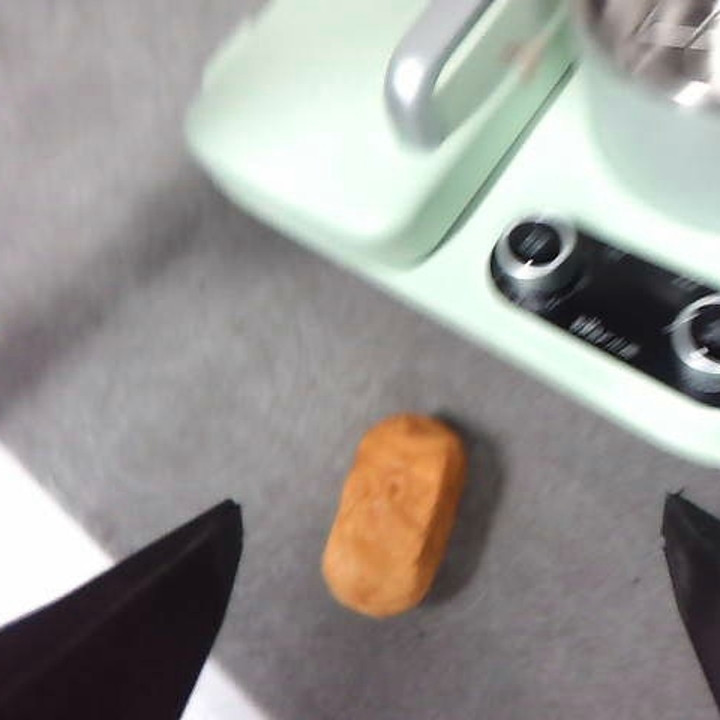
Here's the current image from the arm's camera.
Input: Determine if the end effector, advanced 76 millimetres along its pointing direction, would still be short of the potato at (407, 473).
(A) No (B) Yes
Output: B
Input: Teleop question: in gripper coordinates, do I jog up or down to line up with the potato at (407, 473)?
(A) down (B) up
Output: A
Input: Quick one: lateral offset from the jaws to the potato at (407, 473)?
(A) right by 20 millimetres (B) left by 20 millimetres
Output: B
